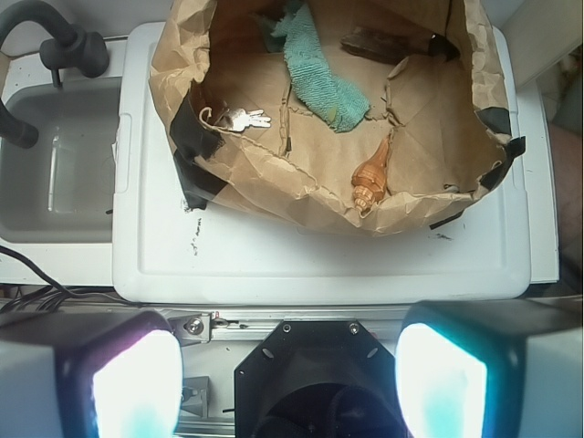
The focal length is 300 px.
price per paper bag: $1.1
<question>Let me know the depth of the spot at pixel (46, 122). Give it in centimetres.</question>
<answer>It's 32.1 cm away.</answer>
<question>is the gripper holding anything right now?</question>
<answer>no, it doesn't look like it's holding anything.</answer>
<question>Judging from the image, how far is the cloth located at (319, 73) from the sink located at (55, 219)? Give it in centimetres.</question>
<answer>Straight line: 31.2 cm.</answer>
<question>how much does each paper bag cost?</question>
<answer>$1.1</answer>
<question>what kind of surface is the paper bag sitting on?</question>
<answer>a white plastic surface</answer>
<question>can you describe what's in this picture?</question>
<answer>an open brown paper bag with a shell, some keys, a teal cloth and a dark brown item inside sits on a white surface beside a grey sink, with gripper parts at the bottom.</answer>
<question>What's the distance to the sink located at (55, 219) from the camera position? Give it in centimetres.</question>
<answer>Somewhere near 31.0 cm.</answer>
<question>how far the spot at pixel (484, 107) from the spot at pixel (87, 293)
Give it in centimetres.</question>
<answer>~38.3 cm</answer>
